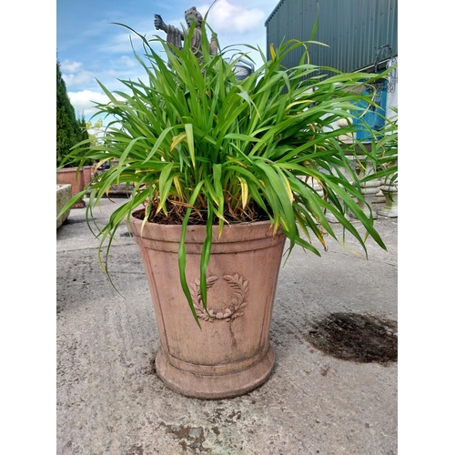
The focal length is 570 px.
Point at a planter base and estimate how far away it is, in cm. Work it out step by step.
Pixel: (215, 380)
Endpoints: (161, 379), (269, 375)
Apparent span = √((269 − 161)² + (379 − 375)²) = 108 px
Actual span ≈ 34.9 cm
Distance from the camera = focal length × actual span / apparent span = 570 × 34.9 / 108 = 184.2 cm
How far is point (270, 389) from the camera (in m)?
1.862
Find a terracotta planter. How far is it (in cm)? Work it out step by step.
Pixel: (228, 307)
Endpoints: (205, 227), (219, 398)
Apparent span = √((219 − 205)² + (398 − 227)²) = 172 px
Actual span ≈ 54.4 cm
Distance from the camera = focal length × actual span / apparent span = 570 × 54.4 / 172 = 180.3 cm
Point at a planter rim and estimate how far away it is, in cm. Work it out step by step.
Pixel: (200, 231)
Endpoints: (131, 229), (284, 235)
Apparent span = √((284 − 131)² + (235 − 229)²) = 153 px
Actual span ≈ 45.7 cm
Distance from the camera = focal length × actual span / apparent span = 570 × 45.7 / 153 = 170.3 cm
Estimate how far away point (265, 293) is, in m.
1.847
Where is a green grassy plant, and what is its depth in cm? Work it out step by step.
Pixel: (231, 146)
Endpoints: (81, 143), (357, 151)
Apparent span = √((357 − 81)² + (151 − 143)²) = 276 px
Actual span ≈ 84.8 cm
Distance from the camera = focal length × actual span / apparent span = 570 × 84.8 / 276 = 175.1 cm
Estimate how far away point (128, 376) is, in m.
1.960
